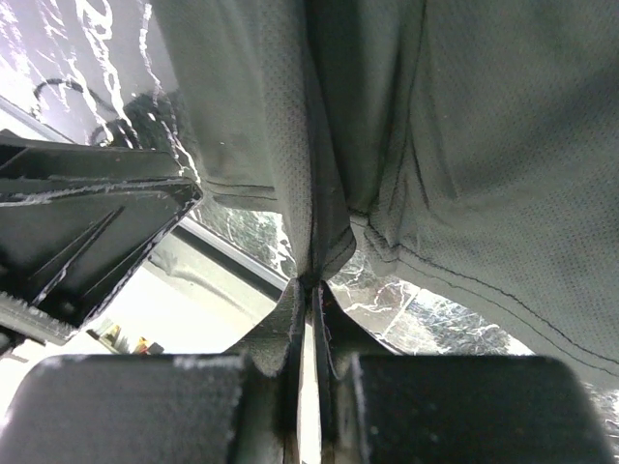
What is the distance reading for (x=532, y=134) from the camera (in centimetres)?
11.2

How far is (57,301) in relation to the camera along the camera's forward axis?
156mm

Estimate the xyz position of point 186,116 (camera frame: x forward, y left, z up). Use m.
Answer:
(0.202, 0.068, 0.064)

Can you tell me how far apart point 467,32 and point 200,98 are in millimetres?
121

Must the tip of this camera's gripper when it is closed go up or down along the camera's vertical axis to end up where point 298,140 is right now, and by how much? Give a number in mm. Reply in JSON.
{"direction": "up", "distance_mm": 49}

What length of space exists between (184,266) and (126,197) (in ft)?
0.674

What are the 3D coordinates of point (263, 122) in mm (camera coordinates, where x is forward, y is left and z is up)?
(169, 22, 51)

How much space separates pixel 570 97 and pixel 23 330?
19.7 centimetres

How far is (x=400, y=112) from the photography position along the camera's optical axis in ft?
0.429

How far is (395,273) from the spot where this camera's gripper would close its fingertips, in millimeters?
59

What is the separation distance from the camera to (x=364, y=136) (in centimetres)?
14.3

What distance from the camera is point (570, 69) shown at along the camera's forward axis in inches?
3.80

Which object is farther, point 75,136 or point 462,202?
point 75,136

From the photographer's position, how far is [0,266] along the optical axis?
0.139 metres

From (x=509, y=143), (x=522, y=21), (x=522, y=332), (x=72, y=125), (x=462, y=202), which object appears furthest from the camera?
(x=72, y=125)

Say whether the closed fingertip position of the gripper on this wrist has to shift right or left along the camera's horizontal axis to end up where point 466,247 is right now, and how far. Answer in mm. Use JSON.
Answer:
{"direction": "right", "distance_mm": 64}

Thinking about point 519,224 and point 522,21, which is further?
point 519,224

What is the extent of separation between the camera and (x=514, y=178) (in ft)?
0.400

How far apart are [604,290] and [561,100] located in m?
0.071

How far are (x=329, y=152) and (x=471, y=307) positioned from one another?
0.099 metres

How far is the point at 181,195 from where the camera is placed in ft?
0.560

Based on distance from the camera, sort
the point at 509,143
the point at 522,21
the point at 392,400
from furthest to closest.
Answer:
the point at 509,143 > the point at 522,21 > the point at 392,400

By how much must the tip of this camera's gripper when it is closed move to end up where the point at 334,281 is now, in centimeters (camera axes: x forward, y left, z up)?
(8.1, -1.4, -0.8)

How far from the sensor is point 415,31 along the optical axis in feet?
0.360

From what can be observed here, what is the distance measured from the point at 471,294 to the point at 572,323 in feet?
0.124

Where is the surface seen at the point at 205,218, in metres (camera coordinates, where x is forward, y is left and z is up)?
(0.271, 0.077, 0.012)

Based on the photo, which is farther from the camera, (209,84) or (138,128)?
(138,128)
